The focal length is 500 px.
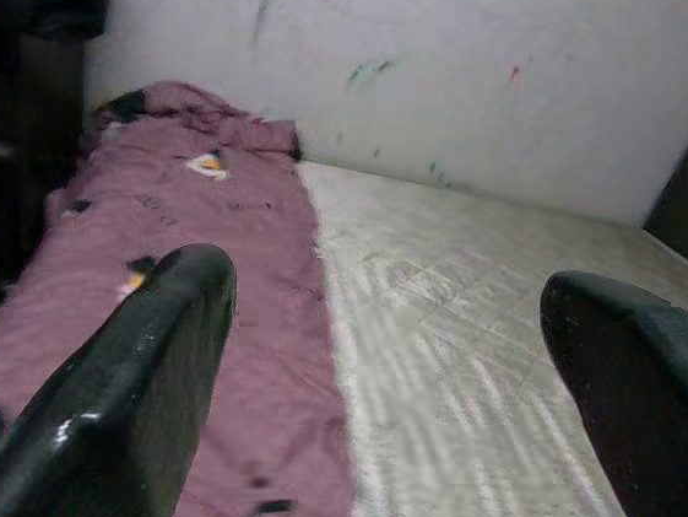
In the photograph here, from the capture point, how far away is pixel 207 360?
88 millimetres

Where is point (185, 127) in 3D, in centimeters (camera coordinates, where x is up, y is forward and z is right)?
(32.3, 122.5, -38.8)

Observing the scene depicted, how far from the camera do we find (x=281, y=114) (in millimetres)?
1381

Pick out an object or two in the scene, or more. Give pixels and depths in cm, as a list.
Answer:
- blanket (172, 236): 85.1 cm

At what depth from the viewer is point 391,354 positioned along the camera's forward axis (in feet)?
2.509

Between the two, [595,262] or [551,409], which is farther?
[595,262]

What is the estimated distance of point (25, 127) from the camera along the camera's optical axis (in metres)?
0.975

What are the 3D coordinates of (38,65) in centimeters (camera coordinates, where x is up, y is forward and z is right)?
(37.3, 97.1, -59.1)

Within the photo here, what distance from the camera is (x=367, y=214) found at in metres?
1.208

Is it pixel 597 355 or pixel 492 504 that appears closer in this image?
pixel 597 355

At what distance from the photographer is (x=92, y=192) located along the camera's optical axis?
36.40 inches

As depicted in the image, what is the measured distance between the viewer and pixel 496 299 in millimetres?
1000

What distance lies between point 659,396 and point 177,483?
7.1cm

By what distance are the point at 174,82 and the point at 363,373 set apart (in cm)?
95.9

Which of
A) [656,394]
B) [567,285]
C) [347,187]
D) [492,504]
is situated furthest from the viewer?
[347,187]

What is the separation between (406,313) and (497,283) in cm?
30.1

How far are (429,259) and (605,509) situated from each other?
57.9 cm

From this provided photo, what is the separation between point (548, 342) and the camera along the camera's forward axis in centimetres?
10.1
